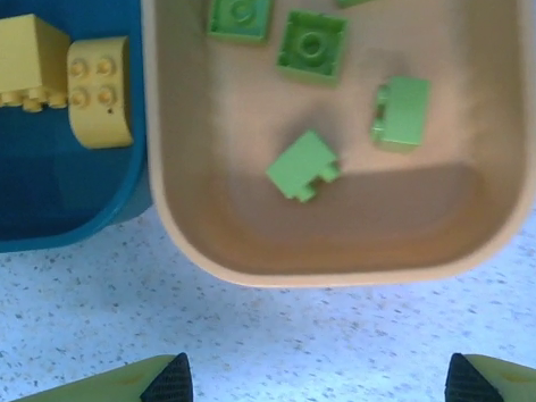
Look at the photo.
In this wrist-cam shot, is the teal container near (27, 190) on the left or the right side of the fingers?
left
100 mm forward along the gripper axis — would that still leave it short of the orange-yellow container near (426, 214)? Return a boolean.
true
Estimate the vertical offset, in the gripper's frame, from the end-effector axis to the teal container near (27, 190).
3.3 cm down
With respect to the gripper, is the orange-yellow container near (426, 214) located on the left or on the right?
right
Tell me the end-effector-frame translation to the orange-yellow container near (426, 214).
6.0 cm to the right, 3.6 cm down, 14.9 cm forward
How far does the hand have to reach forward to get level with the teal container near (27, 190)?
roughly 17.5 cm
